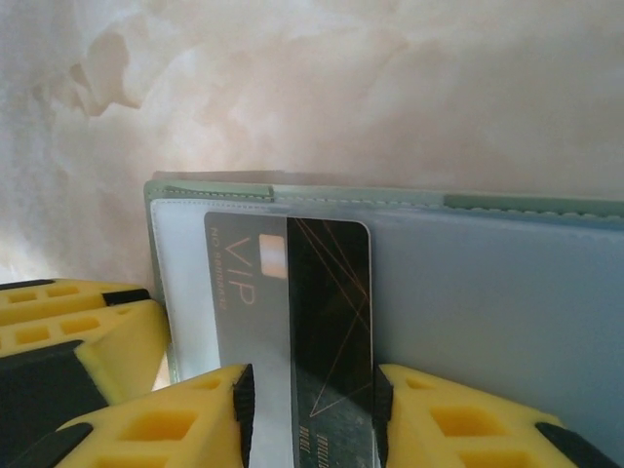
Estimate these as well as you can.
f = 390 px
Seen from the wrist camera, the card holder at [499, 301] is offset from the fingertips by 37mm right.
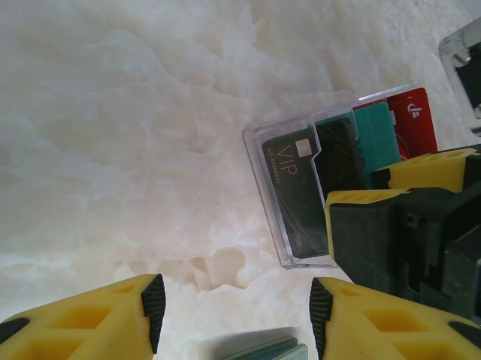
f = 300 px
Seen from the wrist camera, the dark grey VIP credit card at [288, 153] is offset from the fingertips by 33mm right.
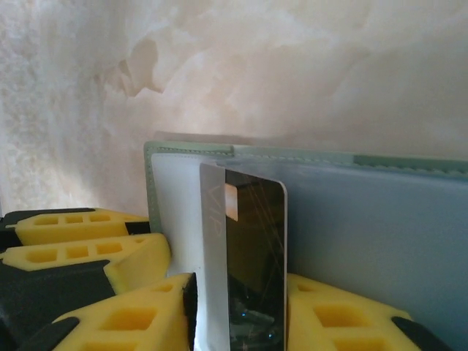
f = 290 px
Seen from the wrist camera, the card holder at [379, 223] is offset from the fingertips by 37mm right.
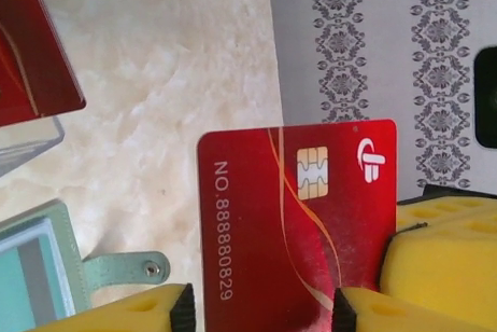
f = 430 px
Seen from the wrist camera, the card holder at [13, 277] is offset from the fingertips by 126mm left.
